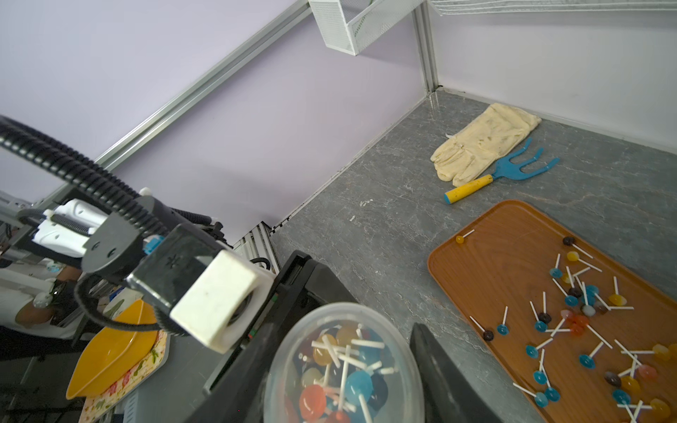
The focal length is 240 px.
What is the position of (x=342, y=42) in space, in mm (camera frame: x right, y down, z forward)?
(5, -330, 513)

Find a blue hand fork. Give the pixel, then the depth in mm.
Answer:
(512,172), 501 mm

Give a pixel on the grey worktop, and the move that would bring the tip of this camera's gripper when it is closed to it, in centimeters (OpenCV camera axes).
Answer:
(384, 220), offset (10.9, -1.8, 48.6)

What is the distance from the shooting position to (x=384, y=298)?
1.569 ft

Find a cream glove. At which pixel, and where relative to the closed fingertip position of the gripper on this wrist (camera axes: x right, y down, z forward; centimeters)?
(483,139), offset (34.7, -20.1, 48.2)

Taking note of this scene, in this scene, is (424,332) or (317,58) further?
(317,58)

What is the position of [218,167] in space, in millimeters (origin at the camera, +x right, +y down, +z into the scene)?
(-321, -94, 625)

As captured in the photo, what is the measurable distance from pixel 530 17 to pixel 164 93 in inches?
30.42

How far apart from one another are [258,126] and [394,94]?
1.438 ft

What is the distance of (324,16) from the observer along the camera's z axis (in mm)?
514

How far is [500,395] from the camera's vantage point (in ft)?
1.096

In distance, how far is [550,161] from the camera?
0.479 metres

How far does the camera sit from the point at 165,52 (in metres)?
0.480

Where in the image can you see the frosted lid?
(344, 362)

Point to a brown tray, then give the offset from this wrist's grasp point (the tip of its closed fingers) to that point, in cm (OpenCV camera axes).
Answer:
(476, 264), offset (25.0, 5.0, 34.2)

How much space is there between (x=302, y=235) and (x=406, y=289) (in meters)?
0.325

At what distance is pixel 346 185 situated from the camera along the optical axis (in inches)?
28.11

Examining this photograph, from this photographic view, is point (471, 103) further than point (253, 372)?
Yes

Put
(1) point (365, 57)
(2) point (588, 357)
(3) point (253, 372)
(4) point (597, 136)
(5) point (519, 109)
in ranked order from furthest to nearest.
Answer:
(1) point (365, 57) → (5) point (519, 109) → (4) point (597, 136) → (2) point (588, 357) → (3) point (253, 372)

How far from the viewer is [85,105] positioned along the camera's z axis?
0.462m

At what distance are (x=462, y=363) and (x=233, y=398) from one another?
0.422m

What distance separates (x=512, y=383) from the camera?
1.100 ft
